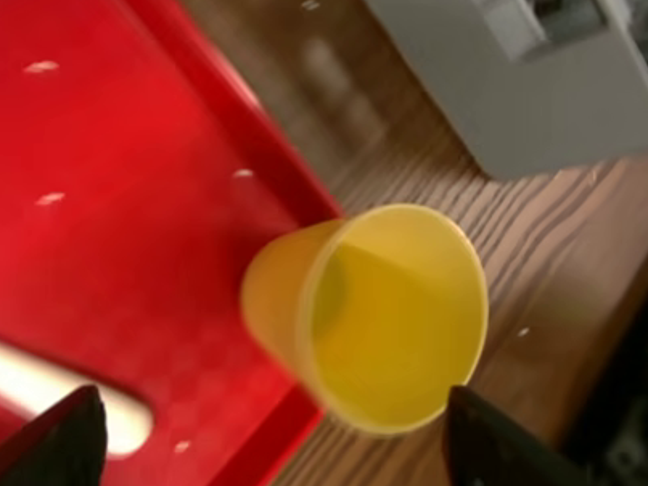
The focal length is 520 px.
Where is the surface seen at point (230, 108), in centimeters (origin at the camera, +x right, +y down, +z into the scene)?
(-4.1, -5.9, 22.6)

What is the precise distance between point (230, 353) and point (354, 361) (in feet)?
0.184

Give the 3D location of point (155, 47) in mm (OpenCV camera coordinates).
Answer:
(-73, -84, 217)

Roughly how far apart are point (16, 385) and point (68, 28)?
0.467 feet

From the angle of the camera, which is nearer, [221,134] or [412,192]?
[221,134]

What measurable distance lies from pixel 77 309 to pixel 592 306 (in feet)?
1.039

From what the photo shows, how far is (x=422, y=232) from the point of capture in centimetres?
19.4

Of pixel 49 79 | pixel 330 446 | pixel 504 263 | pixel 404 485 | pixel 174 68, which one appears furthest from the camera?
pixel 504 263

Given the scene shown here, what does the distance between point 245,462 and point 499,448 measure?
0.185 meters

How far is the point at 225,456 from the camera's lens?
0.775 feet

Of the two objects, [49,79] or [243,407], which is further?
[243,407]

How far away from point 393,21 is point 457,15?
0.037 meters

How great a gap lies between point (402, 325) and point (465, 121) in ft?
0.426

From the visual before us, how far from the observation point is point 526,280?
330mm

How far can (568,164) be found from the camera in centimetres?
26.9

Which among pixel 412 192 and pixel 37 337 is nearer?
pixel 37 337

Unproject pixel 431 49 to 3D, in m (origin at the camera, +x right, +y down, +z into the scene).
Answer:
(0.054, -0.099, 0.268)

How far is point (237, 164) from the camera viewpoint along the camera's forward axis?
0.775ft

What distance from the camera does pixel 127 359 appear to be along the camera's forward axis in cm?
21.4

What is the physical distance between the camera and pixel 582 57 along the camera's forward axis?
223 millimetres

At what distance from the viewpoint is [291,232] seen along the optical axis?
0.237 m

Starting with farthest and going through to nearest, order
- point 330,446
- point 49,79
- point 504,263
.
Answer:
1. point 504,263
2. point 330,446
3. point 49,79

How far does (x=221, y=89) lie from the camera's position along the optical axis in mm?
222
